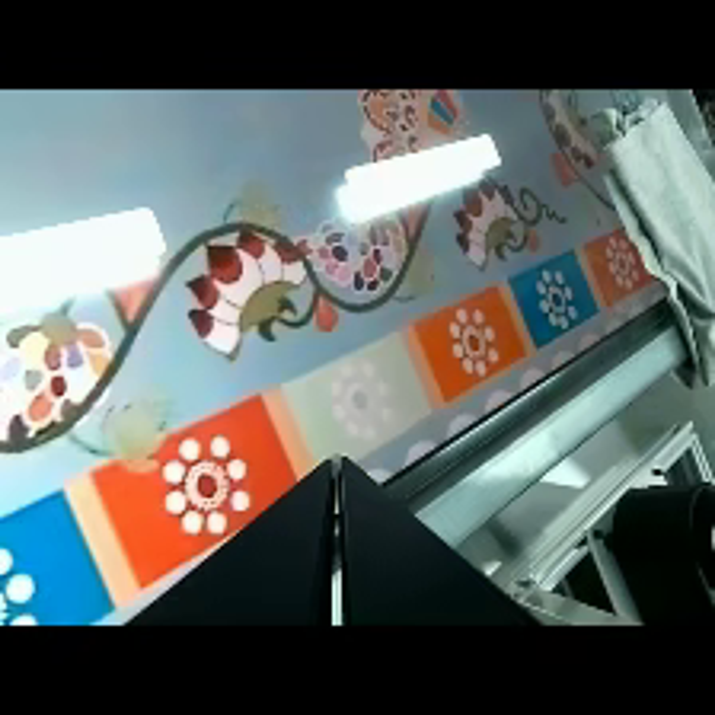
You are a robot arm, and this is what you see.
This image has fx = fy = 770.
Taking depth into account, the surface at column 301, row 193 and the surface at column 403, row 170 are 12 centimetres apart.
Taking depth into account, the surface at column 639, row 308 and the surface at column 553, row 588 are 40 centimetres apart.
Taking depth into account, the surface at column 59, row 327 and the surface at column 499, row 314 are 41 centimetres apart.
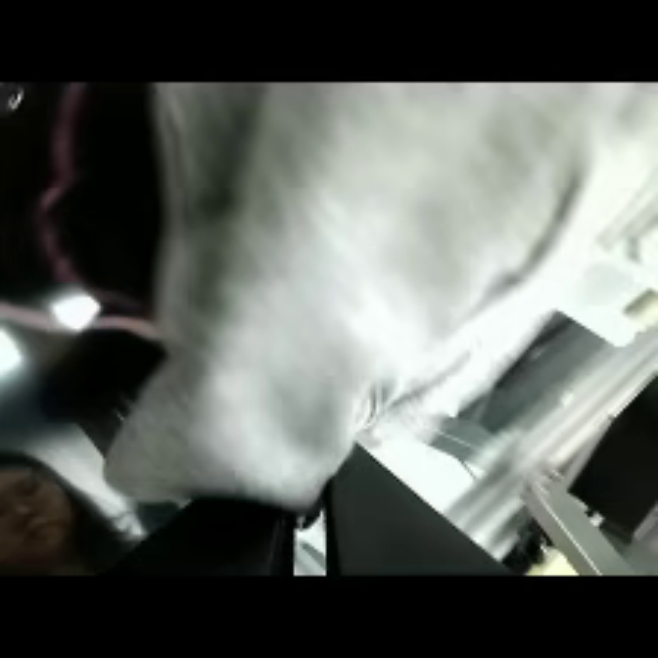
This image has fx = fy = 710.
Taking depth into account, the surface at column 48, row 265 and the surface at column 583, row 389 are 52 centimetres apart.
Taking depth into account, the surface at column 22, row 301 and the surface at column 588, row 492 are 61 centimetres apart.
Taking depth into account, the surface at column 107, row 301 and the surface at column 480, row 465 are 32 centimetres apart.
